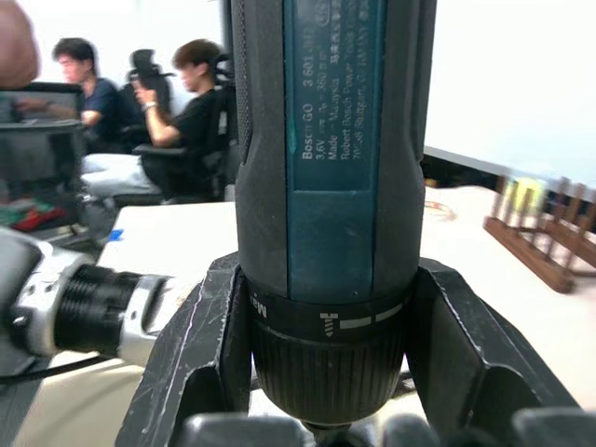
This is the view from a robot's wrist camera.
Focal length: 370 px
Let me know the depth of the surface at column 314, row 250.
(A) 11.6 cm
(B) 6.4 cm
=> (B) 6.4 cm
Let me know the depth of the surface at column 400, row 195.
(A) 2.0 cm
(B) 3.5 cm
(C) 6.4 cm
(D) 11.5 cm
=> (C) 6.4 cm
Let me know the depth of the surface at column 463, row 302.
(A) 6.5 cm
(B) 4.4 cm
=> (A) 6.5 cm
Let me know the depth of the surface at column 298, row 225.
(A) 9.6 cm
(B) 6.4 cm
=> (B) 6.4 cm
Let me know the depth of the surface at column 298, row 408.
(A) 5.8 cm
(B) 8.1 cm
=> (B) 8.1 cm
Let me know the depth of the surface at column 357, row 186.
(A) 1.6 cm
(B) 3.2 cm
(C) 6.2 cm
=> (C) 6.2 cm
